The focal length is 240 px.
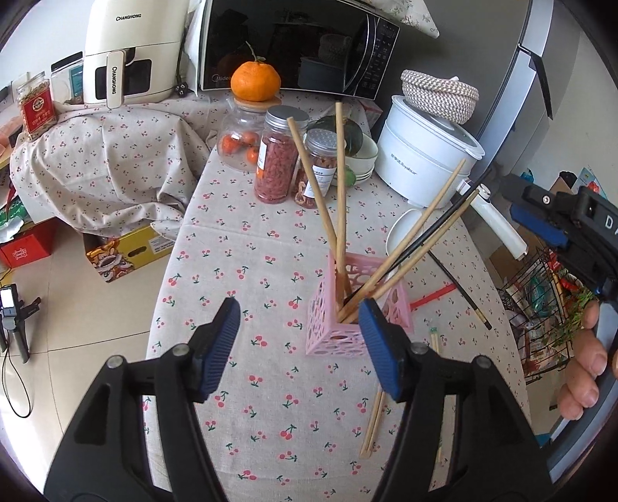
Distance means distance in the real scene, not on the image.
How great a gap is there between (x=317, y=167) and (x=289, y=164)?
3.9 centimetres

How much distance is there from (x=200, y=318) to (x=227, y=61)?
17.11 inches

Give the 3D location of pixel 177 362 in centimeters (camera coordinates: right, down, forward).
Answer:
(-4.1, 4.0, 6.5)

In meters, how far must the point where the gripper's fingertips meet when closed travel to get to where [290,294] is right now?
0.157

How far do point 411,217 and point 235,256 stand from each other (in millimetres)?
214

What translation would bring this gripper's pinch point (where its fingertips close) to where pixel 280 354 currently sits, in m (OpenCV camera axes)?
(-0.019, 0.085, 0.105)

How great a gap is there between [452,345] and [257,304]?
287mm

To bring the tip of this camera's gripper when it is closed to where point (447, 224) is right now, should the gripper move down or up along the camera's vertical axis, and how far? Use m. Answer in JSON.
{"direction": "up", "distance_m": 0.051}

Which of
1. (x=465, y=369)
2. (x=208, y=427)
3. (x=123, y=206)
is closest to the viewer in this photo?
(x=465, y=369)

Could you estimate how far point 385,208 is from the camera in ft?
1.432

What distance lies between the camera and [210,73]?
1.108 ft

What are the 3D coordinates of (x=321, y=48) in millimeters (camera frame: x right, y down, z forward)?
(49, -414, 378)

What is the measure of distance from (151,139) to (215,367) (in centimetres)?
47.1

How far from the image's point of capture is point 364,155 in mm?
425

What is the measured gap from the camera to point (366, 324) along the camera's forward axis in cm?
10.5

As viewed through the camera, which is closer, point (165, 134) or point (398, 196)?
point (165, 134)

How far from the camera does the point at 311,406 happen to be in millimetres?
203

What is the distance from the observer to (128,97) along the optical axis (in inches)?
12.47

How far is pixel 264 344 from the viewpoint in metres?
0.239

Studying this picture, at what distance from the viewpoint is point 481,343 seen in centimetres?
28.0

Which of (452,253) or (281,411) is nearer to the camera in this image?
(281,411)

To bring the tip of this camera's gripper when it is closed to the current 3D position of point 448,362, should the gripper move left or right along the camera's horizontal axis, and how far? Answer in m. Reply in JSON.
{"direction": "right", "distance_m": 0.056}

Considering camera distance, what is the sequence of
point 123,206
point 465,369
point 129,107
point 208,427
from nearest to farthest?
point 465,369, point 208,427, point 129,107, point 123,206

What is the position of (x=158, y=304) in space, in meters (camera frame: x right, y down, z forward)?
(-0.165, 0.072, 0.238)

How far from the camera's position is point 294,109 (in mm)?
288

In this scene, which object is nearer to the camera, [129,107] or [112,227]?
[129,107]

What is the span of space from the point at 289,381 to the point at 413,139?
430 millimetres
